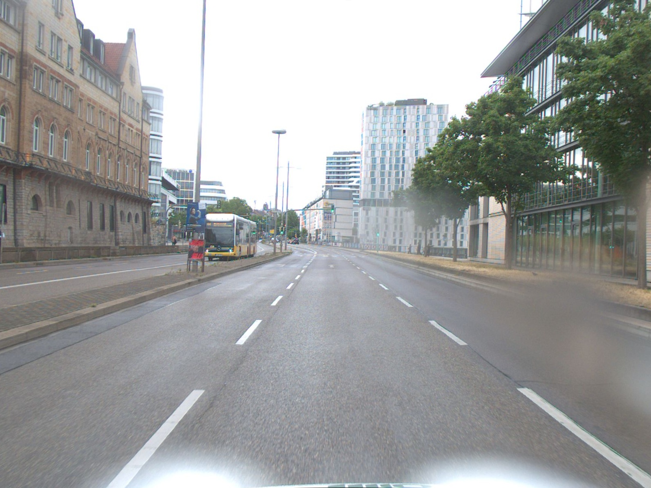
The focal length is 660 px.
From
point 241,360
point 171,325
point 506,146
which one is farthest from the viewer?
point 506,146

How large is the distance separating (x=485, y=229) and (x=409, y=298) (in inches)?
1790

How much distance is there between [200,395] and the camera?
676 centimetres

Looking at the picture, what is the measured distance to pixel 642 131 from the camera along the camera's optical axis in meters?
20.0

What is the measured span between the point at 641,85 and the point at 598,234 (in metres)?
21.8

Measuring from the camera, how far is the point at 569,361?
8.71 meters

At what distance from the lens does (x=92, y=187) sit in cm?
5788

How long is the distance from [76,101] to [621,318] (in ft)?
159

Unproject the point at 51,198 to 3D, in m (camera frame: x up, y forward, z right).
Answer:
(3.15, 47.99, -19.78)

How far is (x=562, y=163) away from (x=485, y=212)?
2612cm

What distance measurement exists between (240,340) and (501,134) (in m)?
25.9

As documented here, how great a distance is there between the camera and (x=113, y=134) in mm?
63435

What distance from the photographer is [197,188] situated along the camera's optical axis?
27181 mm

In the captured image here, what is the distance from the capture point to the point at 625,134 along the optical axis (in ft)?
68.6

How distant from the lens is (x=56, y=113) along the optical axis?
4850 cm

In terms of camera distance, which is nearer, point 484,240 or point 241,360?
point 241,360

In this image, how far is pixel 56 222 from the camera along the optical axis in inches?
1897

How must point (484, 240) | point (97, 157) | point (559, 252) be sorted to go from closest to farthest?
point (559, 252) → point (97, 157) → point (484, 240)

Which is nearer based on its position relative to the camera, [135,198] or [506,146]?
[506,146]

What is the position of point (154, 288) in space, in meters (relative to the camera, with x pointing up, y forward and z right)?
(-1.23, 19.05, -4.93)

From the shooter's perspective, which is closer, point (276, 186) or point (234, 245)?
point (234, 245)

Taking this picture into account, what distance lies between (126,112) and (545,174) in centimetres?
4653

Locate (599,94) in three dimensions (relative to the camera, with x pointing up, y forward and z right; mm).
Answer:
(4248, 19290, 8163)
